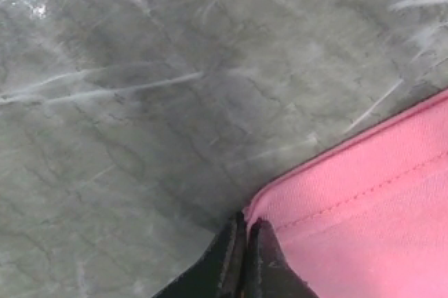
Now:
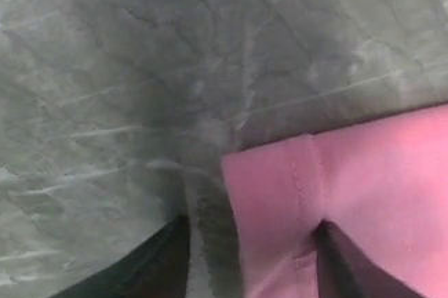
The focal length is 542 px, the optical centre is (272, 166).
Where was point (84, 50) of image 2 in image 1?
out of view
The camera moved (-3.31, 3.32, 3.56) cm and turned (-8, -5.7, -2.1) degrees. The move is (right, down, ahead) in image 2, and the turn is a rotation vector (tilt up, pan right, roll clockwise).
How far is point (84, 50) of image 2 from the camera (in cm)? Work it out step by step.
Same point in image 1: out of view, so can't triangulate
Depth by eye ≈ 11.6 cm
